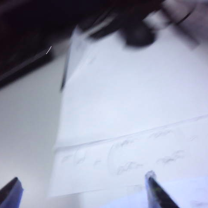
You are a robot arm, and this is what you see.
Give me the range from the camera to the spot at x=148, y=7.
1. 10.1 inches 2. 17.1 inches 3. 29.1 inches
2
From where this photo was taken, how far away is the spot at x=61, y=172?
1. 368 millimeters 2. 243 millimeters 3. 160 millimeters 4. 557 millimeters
2
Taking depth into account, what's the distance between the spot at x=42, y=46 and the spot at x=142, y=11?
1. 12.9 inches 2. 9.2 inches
2
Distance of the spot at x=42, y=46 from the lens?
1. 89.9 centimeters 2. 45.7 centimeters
2
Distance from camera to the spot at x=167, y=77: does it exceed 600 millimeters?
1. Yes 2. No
2
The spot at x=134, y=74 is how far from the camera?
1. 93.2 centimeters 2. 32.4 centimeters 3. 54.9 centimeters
2
